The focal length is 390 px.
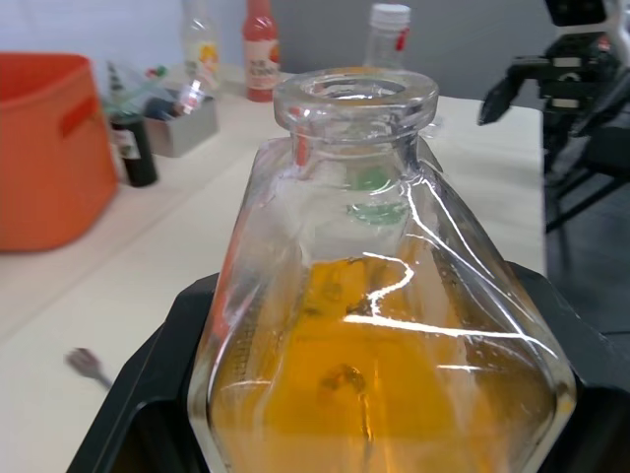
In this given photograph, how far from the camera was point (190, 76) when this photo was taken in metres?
0.669

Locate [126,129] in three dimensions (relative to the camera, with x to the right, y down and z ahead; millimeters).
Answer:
(-209, -120, 434)

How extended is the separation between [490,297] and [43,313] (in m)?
0.368

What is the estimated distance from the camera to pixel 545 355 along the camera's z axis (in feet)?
0.194

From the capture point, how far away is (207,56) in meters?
0.654

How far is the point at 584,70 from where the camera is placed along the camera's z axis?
324 mm

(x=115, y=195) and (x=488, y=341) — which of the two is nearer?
(x=488, y=341)

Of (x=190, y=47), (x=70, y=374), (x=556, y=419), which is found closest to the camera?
(x=556, y=419)

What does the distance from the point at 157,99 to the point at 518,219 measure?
1.599ft

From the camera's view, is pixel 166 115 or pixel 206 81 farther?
pixel 206 81

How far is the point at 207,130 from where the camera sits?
1.896 feet

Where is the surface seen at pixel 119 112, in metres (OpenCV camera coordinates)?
(-0.216, -0.138, 0.432)

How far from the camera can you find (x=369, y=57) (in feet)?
1.449

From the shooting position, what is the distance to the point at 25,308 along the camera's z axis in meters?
0.327

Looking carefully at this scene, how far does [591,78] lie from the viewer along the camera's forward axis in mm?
322

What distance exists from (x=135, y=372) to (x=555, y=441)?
6.9cm

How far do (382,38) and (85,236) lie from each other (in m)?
0.382

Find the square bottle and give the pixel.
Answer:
(379, 324)
